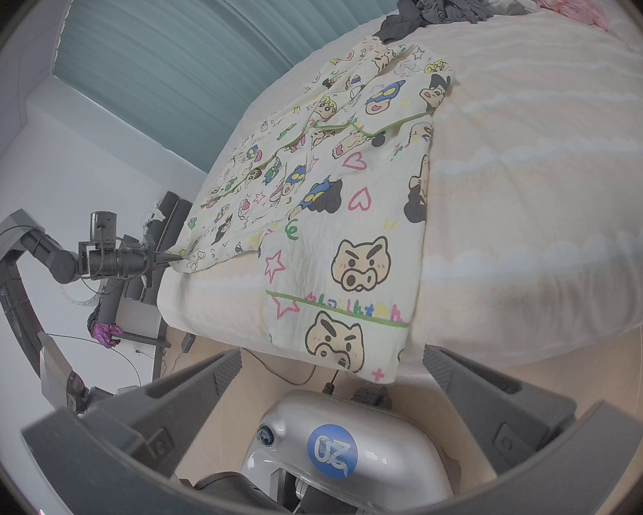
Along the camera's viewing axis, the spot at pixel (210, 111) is 1.417 meters out.
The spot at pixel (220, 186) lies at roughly 0.489 meters from the camera.
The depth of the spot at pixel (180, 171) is 1.830 meters.
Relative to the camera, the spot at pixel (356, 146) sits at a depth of 0.172 meters.
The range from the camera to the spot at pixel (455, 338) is 0.093 meters.
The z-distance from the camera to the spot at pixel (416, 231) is 0.119 meters.
